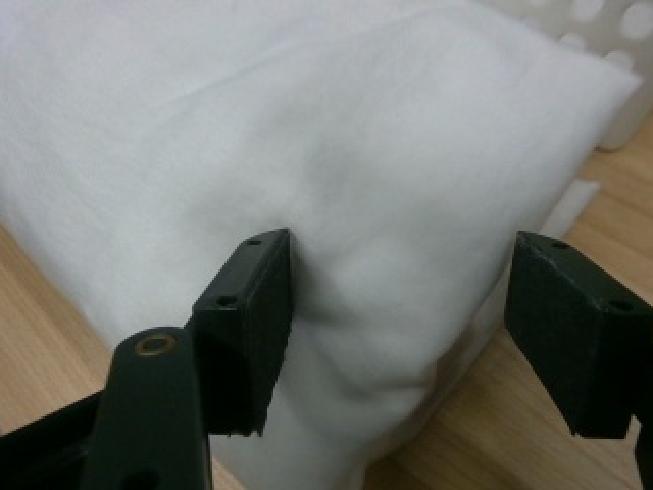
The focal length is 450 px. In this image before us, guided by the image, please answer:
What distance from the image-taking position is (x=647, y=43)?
122 mm

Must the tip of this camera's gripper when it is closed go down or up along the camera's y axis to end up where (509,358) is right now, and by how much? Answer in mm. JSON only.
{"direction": "down", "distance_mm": 27}

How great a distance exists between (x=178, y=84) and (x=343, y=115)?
63 millimetres

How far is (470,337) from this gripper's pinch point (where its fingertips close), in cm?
3.3

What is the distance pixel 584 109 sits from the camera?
10.1cm

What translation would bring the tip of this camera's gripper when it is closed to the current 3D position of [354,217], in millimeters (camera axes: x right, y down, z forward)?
(-10, -13, -8)

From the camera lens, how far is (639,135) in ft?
0.530

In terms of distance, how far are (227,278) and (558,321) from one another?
0.059 m

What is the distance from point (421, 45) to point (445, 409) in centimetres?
10.2

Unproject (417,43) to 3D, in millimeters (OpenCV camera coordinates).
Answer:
(25, -55, 120)

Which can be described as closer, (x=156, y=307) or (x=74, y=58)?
(x=156, y=307)

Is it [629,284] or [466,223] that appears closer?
[466,223]

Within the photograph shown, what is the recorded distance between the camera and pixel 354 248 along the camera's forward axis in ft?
0.334

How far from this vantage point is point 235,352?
7.2cm

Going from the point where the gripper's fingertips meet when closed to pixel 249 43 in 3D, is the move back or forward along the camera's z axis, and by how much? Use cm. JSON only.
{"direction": "forward", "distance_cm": 3.1}

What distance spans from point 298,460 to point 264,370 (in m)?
0.028

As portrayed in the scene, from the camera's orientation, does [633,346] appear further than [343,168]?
No

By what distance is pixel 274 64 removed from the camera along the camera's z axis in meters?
0.133

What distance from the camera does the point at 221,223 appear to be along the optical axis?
0.395 ft

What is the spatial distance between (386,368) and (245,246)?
0.039 metres

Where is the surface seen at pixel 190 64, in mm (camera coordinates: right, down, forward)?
(-44, -59, 148)

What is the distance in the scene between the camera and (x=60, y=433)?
66 mm

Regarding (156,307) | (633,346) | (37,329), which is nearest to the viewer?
(633,346)

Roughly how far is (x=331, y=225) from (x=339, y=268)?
0.036 ft

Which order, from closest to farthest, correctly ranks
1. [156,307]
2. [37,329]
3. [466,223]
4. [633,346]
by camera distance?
[633,346] → [466,223] → [156,307] → [37,329]

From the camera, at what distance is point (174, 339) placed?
69 millimetres

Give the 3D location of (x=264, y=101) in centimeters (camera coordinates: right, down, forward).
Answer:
(-1.7, -4.1, 12.7)
